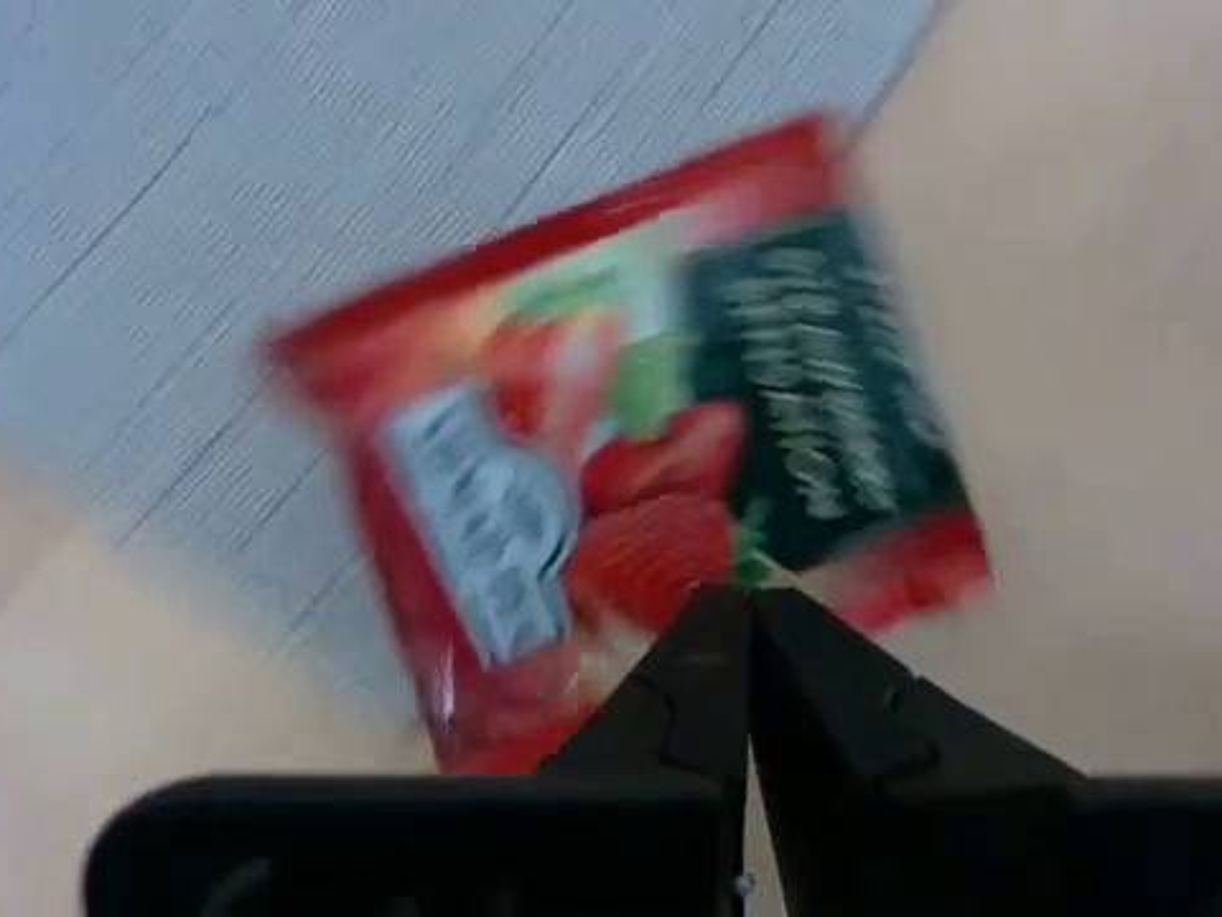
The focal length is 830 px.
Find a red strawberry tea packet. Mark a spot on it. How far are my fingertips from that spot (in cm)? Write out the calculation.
Where the fingertips would meet: pixel (745, 601), depth ~ 10.9 cm
Red strawberry tea packet: pixel (622, 406), depth ~ 10.4 cm
Ahead = object depth - fingertip depth = 10.4 - 10.9 = -0.5 cm
Right of the fingertips ~ -1.6 cm
Down from the fingertips ~ -2.5 cm
Straight-line distance = sqrt(ahead**2 + right**2 + down**2) = sqrt((-0.5)**2 + (-1.6)**2 + (-2.5)**2) = 3.0 cm
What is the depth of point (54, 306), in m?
0.104
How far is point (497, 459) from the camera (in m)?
0.103
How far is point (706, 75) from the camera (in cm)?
10.7
